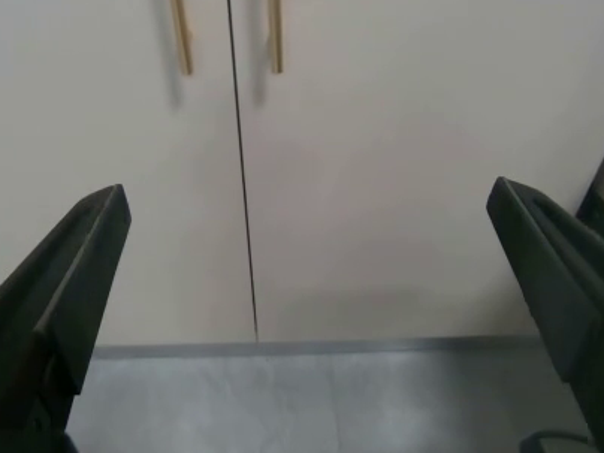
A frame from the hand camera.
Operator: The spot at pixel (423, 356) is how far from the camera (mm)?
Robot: 793
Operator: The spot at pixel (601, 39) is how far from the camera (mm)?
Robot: 438
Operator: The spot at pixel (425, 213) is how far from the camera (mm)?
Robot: 553
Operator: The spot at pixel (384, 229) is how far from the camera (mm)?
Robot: 563
